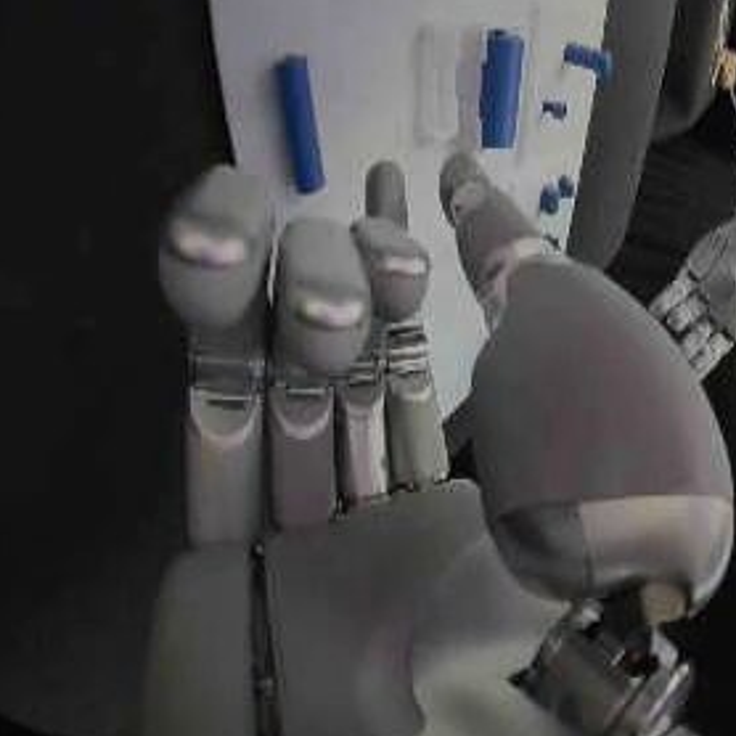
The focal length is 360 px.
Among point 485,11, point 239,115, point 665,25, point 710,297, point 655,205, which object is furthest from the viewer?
point 655,205

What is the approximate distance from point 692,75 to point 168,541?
1682mm

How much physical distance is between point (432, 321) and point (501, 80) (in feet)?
0.530

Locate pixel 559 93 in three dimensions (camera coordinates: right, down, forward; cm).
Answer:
(16.6, -19.3, 24.1)

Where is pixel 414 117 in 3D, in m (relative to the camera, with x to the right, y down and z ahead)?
(0.024, -0.116, 0.183)

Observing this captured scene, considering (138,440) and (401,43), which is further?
(138,440)

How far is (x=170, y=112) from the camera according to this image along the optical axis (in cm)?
12.2

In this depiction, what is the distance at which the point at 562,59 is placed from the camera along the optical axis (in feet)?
0.725

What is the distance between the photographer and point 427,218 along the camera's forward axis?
0.749 ft

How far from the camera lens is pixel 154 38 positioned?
0.337 feet

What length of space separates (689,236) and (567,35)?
1.616 metres

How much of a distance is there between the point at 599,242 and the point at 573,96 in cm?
35.7

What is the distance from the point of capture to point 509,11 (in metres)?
0.174

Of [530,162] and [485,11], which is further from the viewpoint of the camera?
[530,162]

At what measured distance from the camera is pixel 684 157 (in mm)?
1518

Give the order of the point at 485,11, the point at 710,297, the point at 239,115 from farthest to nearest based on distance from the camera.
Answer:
1. the point at 710,297
2. the point at 485,11
3. the point at 239,115

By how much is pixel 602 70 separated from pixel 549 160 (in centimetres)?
9.1

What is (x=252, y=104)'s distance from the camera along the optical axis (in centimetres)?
13.6

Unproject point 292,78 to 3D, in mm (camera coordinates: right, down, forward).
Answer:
(-36, -93, 126)

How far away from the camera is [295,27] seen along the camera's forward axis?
126 millimetres

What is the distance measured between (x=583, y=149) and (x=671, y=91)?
115.6 cm

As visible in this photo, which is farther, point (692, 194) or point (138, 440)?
point (692, 194)

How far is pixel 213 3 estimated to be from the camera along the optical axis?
0.343 ft
